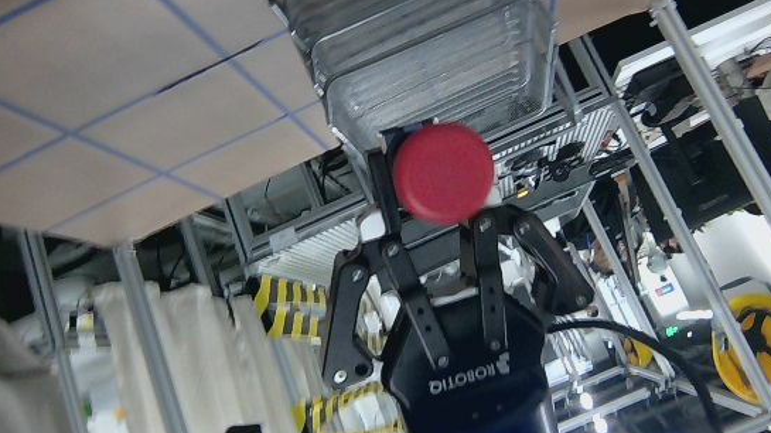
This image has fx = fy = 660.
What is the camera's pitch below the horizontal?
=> 13 degrees
